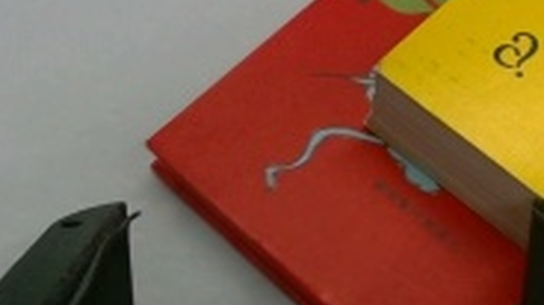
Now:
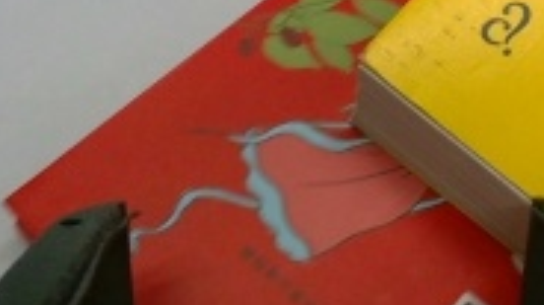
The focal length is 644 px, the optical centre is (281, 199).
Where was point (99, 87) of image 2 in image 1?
[216, 39]
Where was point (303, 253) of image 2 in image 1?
[431, 185]
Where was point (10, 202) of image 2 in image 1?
[150, 144]
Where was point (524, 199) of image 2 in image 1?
moved
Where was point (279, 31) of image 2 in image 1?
out of view
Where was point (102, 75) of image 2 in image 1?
[218, 28]
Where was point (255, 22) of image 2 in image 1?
out of view
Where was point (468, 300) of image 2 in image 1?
out of view
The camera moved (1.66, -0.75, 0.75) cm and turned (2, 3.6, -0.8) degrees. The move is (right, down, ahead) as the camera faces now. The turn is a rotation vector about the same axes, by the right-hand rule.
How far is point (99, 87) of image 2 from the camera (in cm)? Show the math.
In image 1: (216, 39)
Lens distortion: small
With the camera's turn undone = (216, 39) rotated by (-2, -3.6, 0.8) degrees = (178, 60)
Shift in x = 178 − 99 = 79 px
Pixels from centre = 178 − 281 = -103 px
Depth = (focal length × move right − pixels from centre × move ahead) ÷ shift = (644 × 1.66 − (-103) × 0.75) ÷ 79 = (1069.04 − (-77.25)) ÷ 79 = 1146.29 ÷ 79 = 14.5 cm
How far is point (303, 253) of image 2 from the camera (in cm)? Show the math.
In image 1: (431, 185)
Lens distortion: small
With the camera's turn undone = (431, 185) rotated by (-2, -3.6, 0.8) degrees = (389, 209)
Shift in x = 389 − 303 = 86 px
Pixels from centre = 389 − 281 = 108 px
Depth = (focal length × move right − pixels from centre × move ahead) ÷ shift = (644 × 1.66 − 108 × 0.75) ÷ 86 = (1069.04 − 81) ÷ 86 = 988.04 ÷ 86 = 11.5 cm
